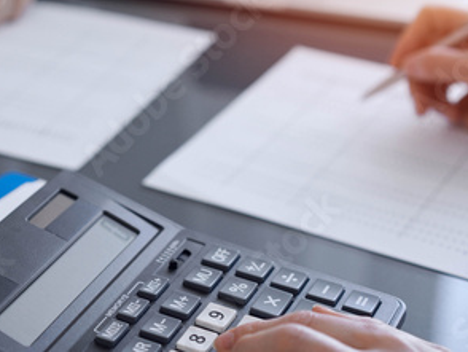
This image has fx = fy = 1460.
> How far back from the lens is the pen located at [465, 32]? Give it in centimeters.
About 96.2 centimeters.
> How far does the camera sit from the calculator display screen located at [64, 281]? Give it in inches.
About 30.8 inches.
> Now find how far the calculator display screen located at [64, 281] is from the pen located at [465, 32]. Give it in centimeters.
About 33.7 centimeters.
